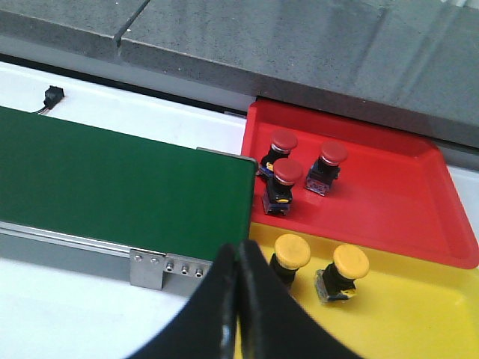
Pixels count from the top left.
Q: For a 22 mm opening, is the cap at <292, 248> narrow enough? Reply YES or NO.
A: NO
